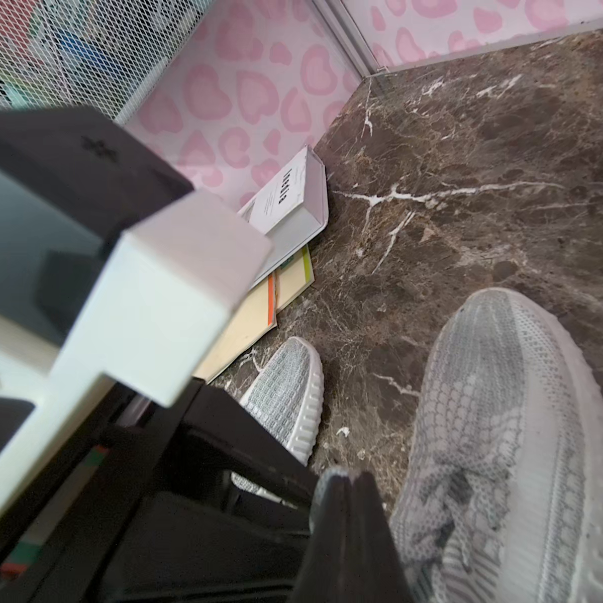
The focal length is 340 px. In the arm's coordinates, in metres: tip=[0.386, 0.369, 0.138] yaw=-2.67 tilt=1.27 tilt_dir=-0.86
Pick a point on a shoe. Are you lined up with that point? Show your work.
Shoe: at (507, 518)
Going straight down, the gripper lands at: (447, 532)
Offset right in the image ≈ 0.021 m
Offset up in the image ≈ 0.004 m
Image right, in the arm's axes = (cos(yaw), sin(yaw)) = (cos(-2.67), sin(-2.67)) = (-0.891, -0.454)
Image up, in the arm's axes = (-sin(yaw), cos(yaw)) = (0.454, -0.891)
Move = offset right · image right + offset up · image up = 0.021 · (-0.891, -0.454) + 0.004 · (0.454, -0.891) = (-0.017, -0.013) m
Target = tip + move = (0.386, 0.369) + (-0.017, -0.013) = (0.369, 0.356) m
Distance to move = √((-0.017)² + (-0.013)²) = 0.021 m
Lined up (within 0.02 m)? 0.021 ≥ 0.02, so no
